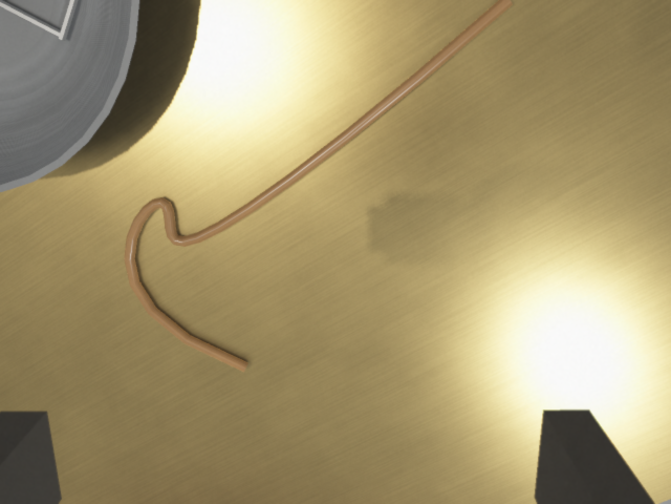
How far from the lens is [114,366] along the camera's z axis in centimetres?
34.0

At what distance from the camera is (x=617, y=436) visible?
0.319 m

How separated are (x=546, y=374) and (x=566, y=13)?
172 millimetres

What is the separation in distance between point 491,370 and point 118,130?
0.718 feet

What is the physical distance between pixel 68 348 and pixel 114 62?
0.162m

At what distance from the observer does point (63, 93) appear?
28.2 cm

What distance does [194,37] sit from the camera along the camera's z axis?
27.8 cm

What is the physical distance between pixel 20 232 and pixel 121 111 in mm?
87

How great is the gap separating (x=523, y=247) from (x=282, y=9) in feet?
0.507

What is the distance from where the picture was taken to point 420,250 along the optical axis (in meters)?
0.299

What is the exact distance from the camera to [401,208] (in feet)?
0.961

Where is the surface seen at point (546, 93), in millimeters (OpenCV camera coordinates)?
(93, -69, 269)

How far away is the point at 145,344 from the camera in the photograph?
0.333 m

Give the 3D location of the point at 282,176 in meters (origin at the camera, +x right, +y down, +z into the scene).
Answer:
(-0.025, -0.036, 0.295)

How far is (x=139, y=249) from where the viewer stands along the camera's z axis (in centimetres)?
31.5

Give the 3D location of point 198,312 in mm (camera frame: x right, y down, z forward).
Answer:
(-71, 31, 323)

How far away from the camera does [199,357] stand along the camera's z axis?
332 millimetres
